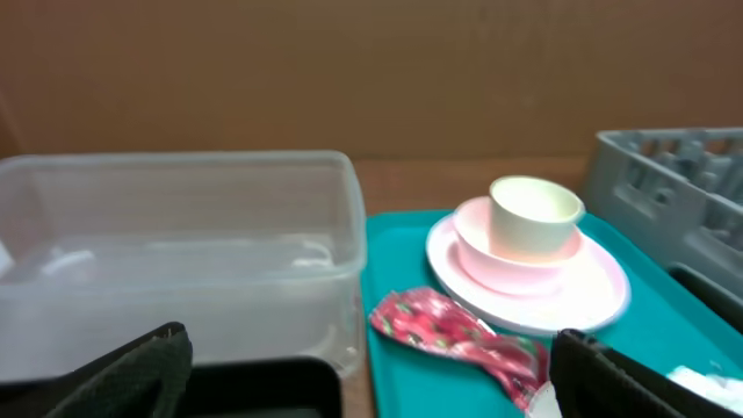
Prompt: Give me the side offset to the wrapper, measured from the fingertips. A rough figure will do. Write numbers in words.
Response: three inches right

Prompt: How far should I advance the hand so its fingertips are level with the wrapper? A rough figure will do. Write numbers in words.
Response: six inches

